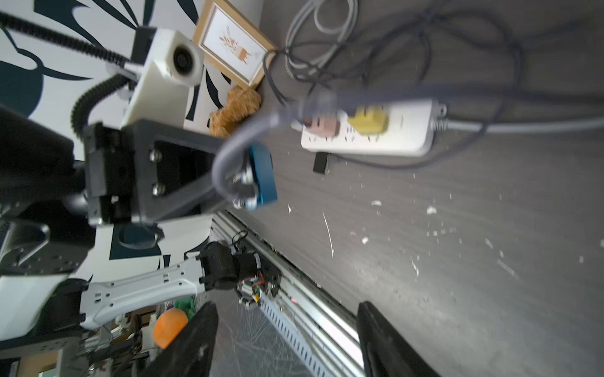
Quick check: fingertips to the white power strip, along the approach axis, how far? Answer in cm. Digits only. -> 21.7
How far laterally do the gripper fingers have to travel to be aligned with the white power strip? Answer in cm. -> right: 15.1
Find how much the white power strip is above or below the end effector axis, per the wrist camera. Answer in cm. -> up: 2.3
